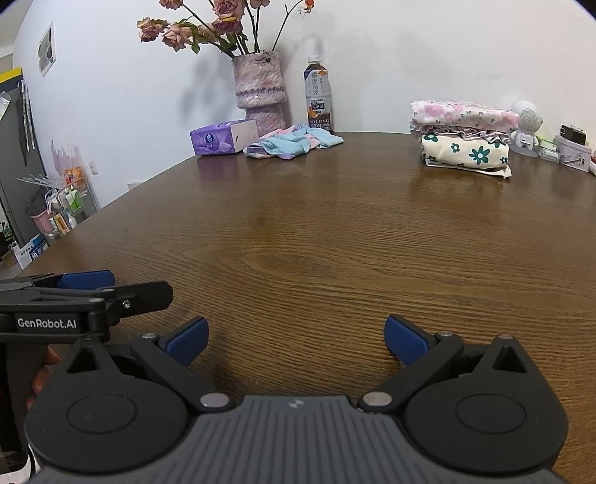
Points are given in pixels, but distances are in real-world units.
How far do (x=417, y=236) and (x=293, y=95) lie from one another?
0.63m

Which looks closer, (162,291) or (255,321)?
(162,291)

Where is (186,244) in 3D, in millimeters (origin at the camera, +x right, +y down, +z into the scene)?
(-116, -7, 274)

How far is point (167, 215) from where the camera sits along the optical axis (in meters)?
0.35

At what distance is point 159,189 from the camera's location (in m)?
0.46

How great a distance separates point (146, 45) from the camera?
0.74 m

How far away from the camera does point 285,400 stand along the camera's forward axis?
0.06 meters

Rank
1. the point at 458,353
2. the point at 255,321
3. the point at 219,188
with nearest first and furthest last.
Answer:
the point at 458,353
the point at 255,321
the point at 219,188

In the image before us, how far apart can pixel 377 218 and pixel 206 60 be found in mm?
824

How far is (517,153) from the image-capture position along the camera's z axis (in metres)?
0.46

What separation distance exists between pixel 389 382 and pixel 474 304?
0.445 ft

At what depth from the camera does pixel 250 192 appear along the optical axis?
0.37 m

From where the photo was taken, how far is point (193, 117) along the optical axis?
85.6 cm

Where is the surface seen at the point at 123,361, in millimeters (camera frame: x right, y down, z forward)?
(-55, 35, 71)

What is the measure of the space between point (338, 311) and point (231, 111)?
819mm

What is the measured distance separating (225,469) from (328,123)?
0.72 metres

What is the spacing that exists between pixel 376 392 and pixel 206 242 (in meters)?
0.24

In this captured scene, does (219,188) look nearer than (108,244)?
No

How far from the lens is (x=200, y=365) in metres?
0.15

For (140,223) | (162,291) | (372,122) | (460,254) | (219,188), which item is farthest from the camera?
(372,122)

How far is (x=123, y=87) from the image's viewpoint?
2.919 feet

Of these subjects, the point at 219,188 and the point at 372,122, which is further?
the point at 372,122

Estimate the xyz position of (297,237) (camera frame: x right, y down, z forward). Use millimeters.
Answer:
(-1, -13, 256)
